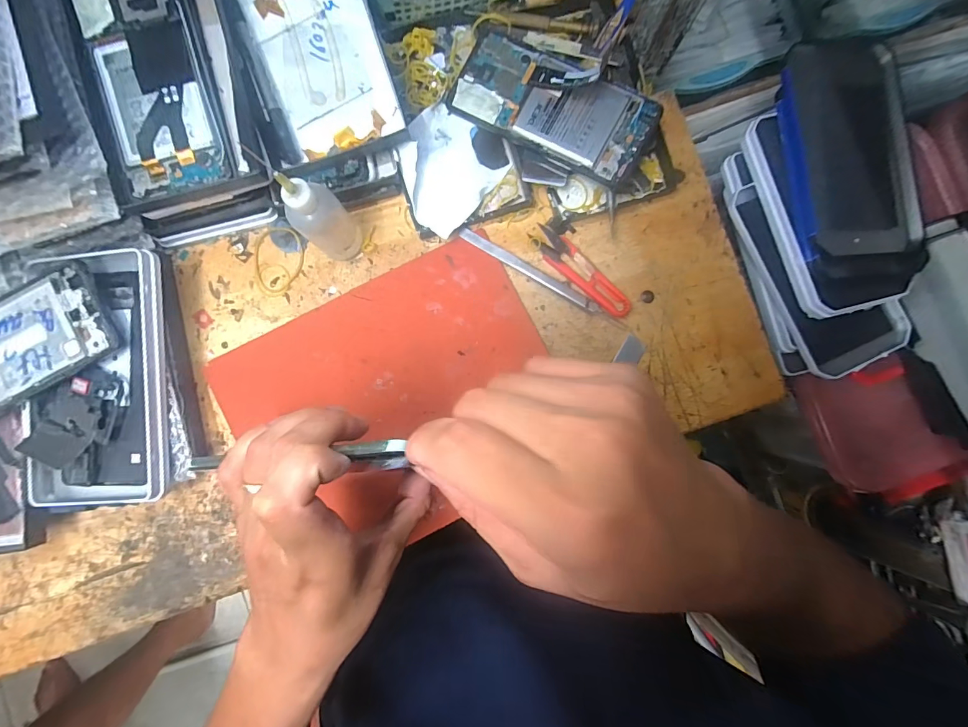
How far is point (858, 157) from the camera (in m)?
0.326
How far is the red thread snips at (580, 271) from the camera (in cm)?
34.5
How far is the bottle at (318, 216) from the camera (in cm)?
29.7
